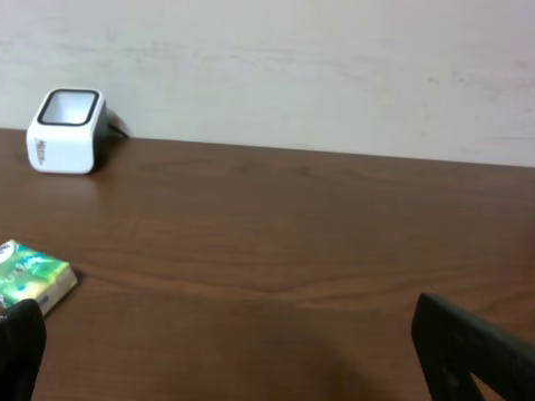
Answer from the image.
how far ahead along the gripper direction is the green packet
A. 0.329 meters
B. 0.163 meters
B. 0.163 meters
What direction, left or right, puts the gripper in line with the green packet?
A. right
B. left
B. left
